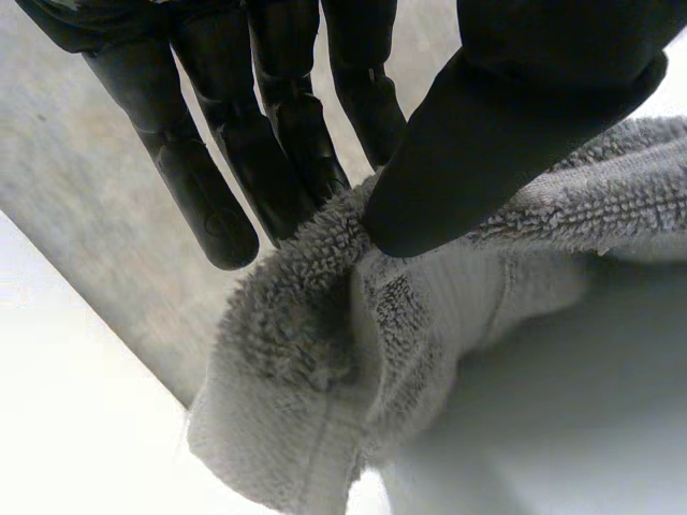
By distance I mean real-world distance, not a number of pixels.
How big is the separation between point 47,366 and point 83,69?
0.410 meters

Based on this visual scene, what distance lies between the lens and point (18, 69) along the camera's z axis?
1.899ft

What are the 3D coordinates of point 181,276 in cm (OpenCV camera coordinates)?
(-25.6, 2.4, 66.1)

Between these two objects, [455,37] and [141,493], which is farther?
[455,37]

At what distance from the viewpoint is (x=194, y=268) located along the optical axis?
0.664 meters

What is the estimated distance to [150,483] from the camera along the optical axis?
488mm

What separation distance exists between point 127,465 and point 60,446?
8.2cm

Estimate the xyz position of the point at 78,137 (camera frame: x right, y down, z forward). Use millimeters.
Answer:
(-384, -179, 604)

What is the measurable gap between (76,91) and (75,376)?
39.5 cm

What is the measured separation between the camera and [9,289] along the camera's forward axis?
0.510 metres

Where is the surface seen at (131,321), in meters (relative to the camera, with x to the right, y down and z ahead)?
(-0.334, 0.095, 0.656)

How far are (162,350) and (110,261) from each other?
0.161 metres

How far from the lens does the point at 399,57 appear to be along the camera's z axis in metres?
0.675

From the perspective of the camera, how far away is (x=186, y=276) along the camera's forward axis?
0.663 m

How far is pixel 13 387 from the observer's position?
42.4 centimetres

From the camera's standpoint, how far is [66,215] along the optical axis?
0.617m

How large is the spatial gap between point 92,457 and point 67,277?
29.9cm

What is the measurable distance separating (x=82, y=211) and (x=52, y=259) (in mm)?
84

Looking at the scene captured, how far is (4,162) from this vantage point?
59.2cm
